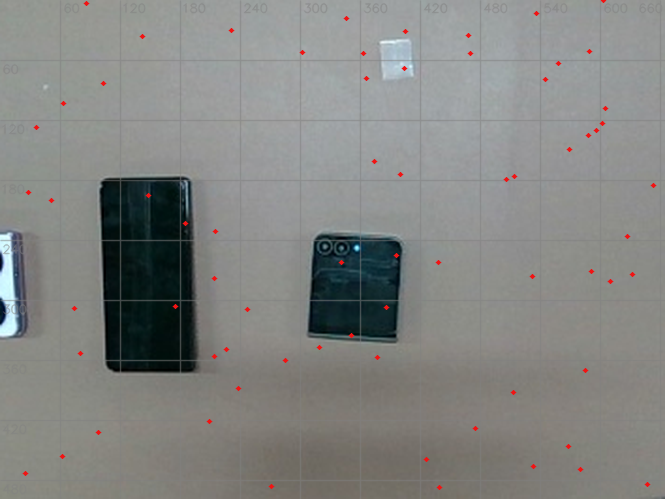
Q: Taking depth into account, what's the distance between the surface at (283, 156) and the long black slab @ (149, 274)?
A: 14.2 centimeters
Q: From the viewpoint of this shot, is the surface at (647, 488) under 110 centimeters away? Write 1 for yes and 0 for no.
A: 1
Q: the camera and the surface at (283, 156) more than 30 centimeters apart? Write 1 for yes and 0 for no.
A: 1
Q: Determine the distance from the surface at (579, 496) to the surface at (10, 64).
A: 57.6 centimeters
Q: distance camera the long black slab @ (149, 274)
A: 59.0 centimeters
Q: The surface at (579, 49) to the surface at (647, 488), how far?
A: 35.8 centimeters
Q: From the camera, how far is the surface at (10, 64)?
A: 59.4 centimeters
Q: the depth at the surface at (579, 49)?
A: 55.6 centimeters
